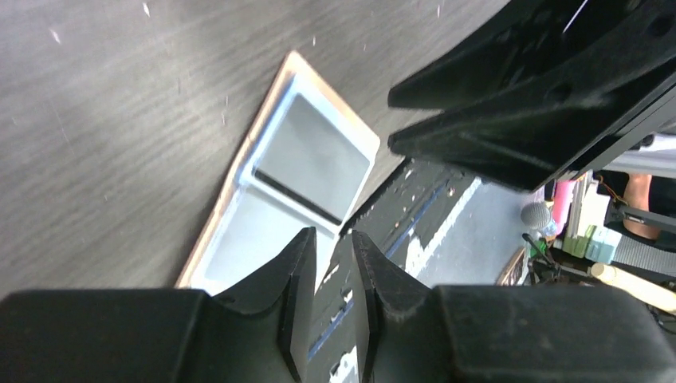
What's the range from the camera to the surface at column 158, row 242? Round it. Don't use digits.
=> sixteen centimetres
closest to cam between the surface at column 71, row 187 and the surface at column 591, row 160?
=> the surface at column 71, row 187
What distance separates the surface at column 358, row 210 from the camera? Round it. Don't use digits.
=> twenty-eight centimetres
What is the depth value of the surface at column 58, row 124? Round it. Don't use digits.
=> thirteen centimetres
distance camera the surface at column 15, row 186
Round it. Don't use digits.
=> twelve centimetres
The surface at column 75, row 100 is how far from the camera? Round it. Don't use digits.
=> thirteen centimetres
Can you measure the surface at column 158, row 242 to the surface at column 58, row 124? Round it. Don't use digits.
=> six centimetres
